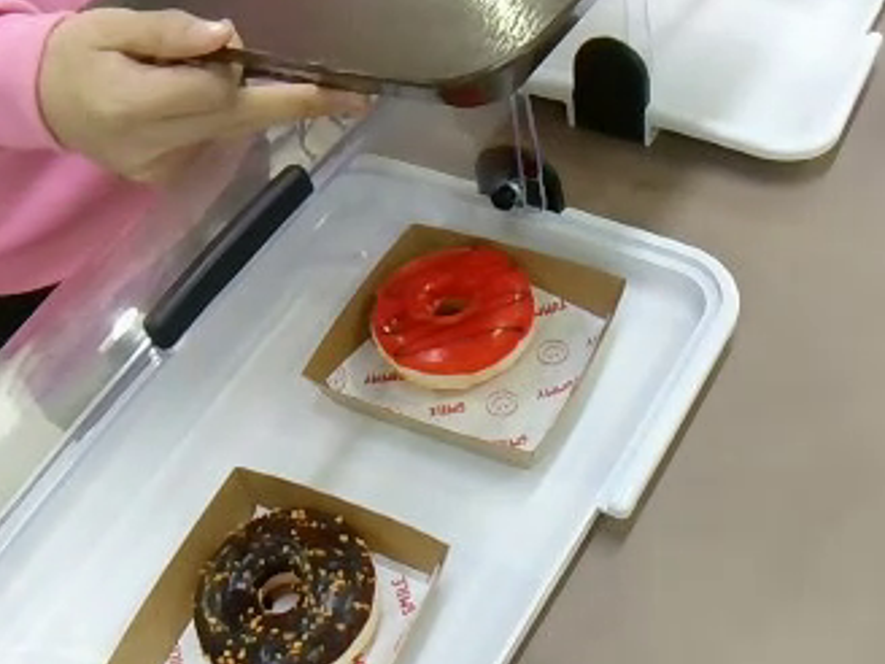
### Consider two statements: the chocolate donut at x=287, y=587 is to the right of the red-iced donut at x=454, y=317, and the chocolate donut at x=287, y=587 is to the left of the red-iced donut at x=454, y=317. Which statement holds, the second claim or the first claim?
the second claim

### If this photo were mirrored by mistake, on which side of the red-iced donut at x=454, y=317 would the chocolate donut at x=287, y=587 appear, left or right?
right

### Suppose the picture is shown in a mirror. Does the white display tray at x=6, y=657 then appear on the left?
no

